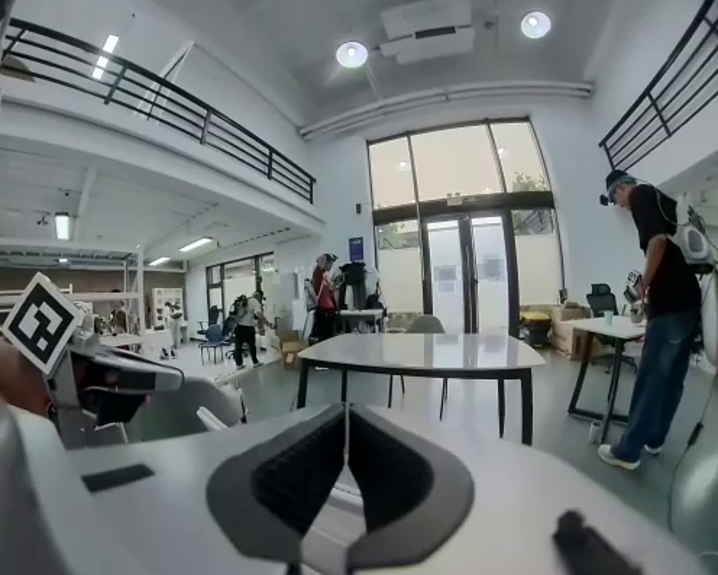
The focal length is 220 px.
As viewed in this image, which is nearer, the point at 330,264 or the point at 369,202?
the point at 330,264

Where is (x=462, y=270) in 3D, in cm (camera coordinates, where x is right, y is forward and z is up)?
(194.7, 392.8, 33.8)

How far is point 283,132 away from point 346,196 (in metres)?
1.96

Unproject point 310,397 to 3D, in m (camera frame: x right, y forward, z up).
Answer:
(-0.498, 2.070, -1.139)

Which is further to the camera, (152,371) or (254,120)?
(254,120)

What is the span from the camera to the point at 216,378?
295.0 centimetres

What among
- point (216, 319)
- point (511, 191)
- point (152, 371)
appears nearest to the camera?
point (152, 371)

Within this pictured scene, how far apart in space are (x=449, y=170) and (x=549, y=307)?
324.2cm

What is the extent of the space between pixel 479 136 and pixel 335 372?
5.22m

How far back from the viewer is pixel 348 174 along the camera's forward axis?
4.51 metres

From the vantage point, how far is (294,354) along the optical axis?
118.68 inches

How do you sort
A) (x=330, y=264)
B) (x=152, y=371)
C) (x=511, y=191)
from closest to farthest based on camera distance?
1. (x=152, y=371)
2. (x=330, y=264)
3. (x=511, y=191)

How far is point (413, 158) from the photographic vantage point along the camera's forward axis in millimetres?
4281

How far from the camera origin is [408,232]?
14.211 ft

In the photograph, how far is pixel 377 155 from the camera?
4.60 m

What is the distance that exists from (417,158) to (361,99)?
1835mm

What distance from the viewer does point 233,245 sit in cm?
543.7

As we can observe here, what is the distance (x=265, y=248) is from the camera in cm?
512.1

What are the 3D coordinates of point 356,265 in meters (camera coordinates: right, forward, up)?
(-0.038, 4.021, 0.401)

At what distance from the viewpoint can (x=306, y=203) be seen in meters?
4.11

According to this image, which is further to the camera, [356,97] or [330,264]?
[356,97]

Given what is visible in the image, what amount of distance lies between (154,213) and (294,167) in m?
2.80

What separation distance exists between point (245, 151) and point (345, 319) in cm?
322.5
